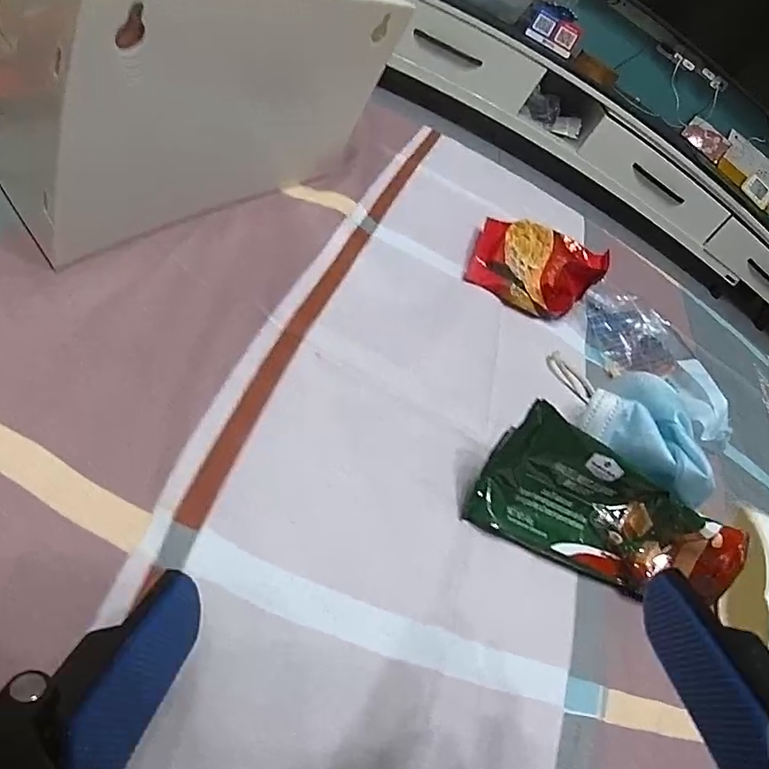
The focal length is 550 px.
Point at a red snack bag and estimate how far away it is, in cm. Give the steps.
Location: (530, 265)
Edge pixels: (476, 244), (585, 290)
Apparent span = √((585 - 476)² + (290 - 244)²) = 118 px
Real span ≈ 7.1 cm
Depth = focal length · real span / apparent span = 550 · 7.1 / 118 = 33.1 cm
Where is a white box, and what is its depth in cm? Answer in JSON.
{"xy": [250, 73], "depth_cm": 18.2}
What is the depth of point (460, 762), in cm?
15.2
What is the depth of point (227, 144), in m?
0.209
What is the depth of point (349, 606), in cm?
16.7
